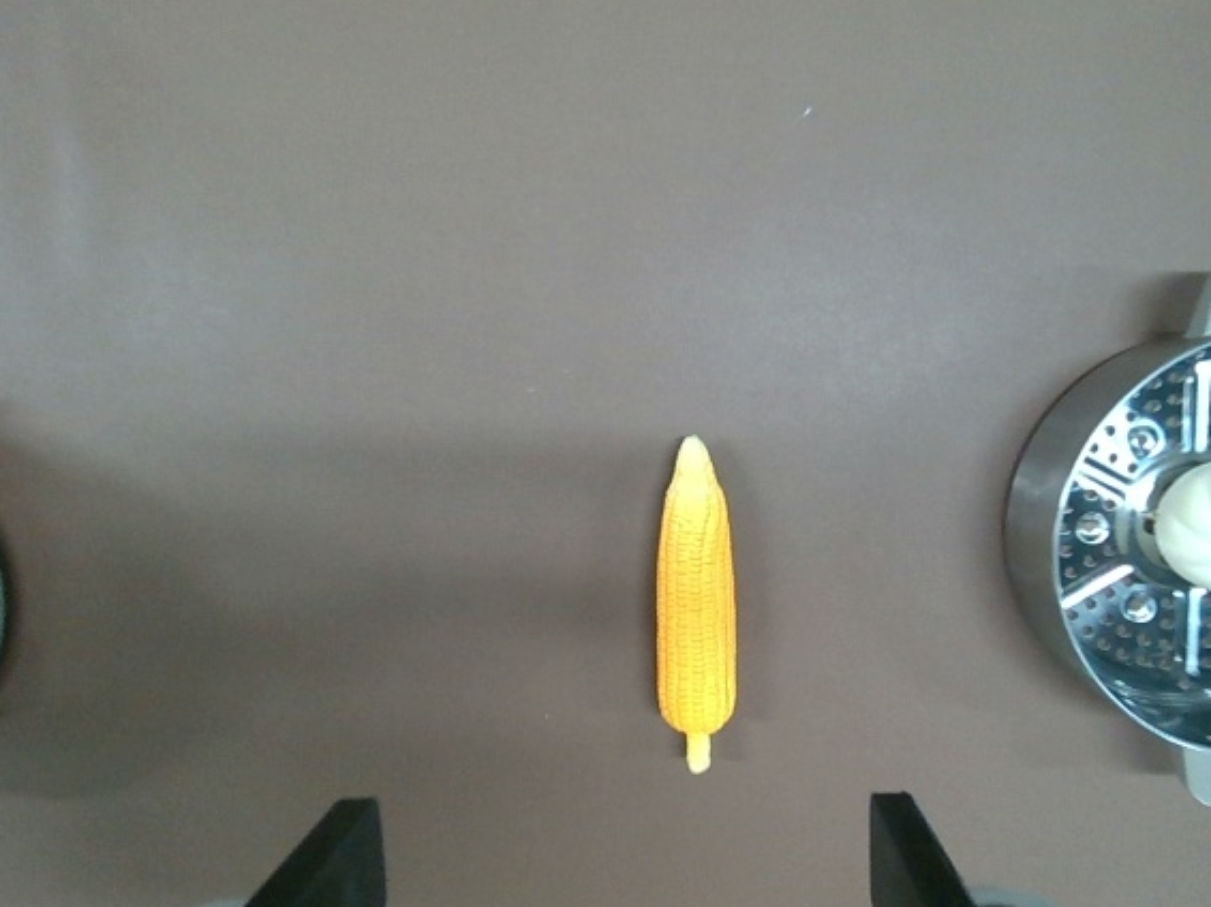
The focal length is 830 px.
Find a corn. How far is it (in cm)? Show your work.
Position in the image: (698, 600)
Edge pixels: (696, 437), (696, 773)
Size in pixels = 773 - 437 = 336 px
Actual size ≈ 21.4 cm
Distance from the camera = focal length × actual size / size in pixels = 830 × 21.4 / 336 = 52.9 cm
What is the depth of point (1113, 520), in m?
0.515
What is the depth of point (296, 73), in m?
0.495
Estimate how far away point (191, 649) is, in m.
0.555
